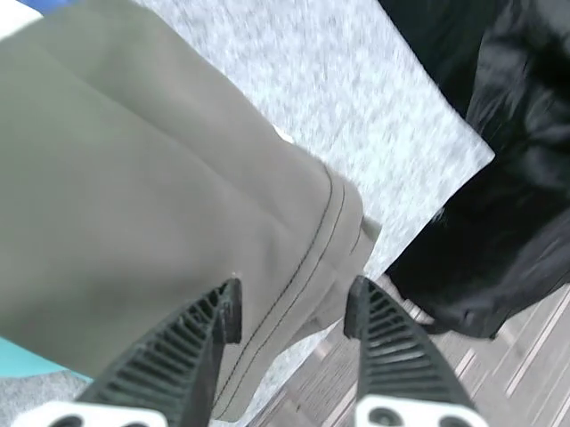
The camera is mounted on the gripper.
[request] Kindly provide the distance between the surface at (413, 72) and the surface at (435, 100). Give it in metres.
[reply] Approx. 0.029 metres.
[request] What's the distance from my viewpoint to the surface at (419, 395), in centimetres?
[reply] Approx. 7.9 centimetres.
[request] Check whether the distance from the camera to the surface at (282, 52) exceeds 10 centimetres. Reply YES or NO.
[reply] YES.
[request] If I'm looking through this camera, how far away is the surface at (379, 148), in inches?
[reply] Approx. 12.1 inches.
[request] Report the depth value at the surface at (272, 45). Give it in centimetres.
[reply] Approx. 28.0 centimetres.
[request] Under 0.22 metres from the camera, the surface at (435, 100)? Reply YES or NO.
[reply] NO.
